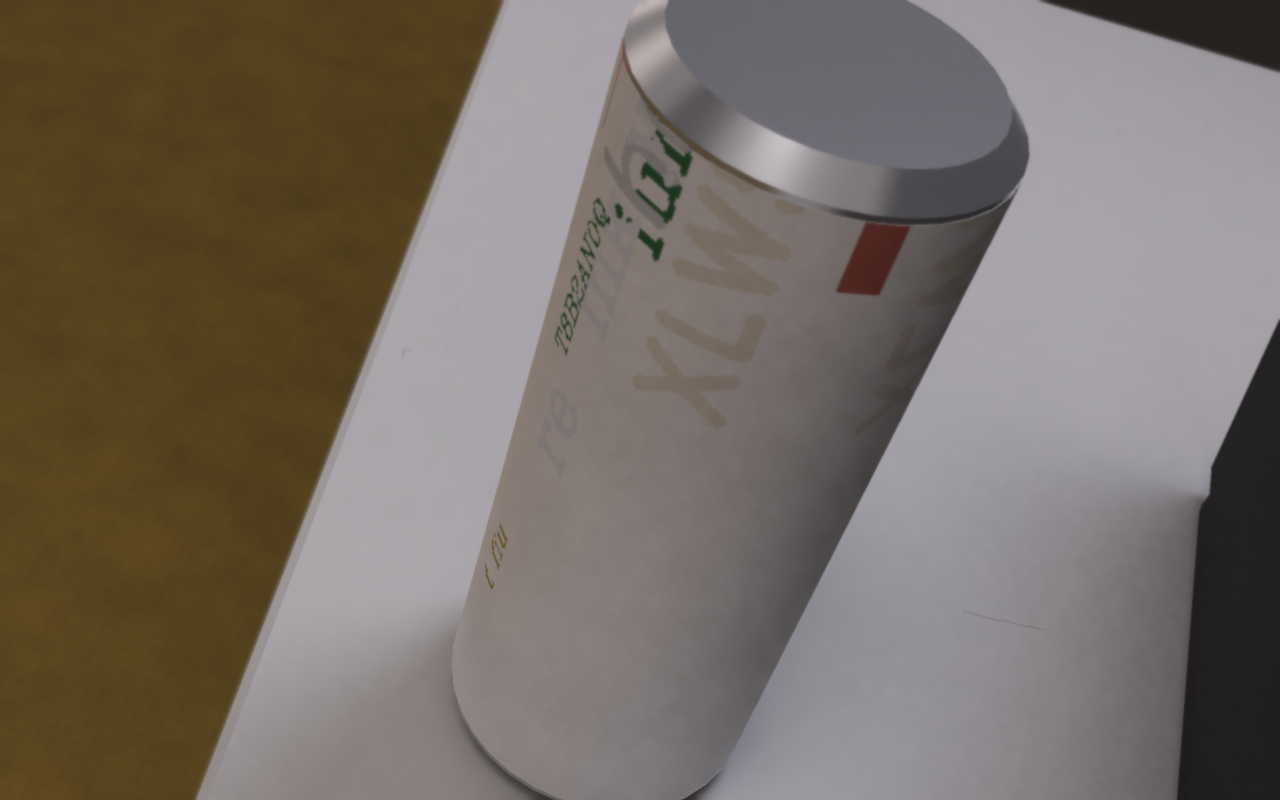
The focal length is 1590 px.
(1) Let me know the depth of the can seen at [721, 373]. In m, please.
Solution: 0.197 m
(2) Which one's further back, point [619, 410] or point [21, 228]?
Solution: Point [21, 228]
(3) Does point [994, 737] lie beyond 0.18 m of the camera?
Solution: Yes
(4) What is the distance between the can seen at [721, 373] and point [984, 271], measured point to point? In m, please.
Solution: 0.233 m
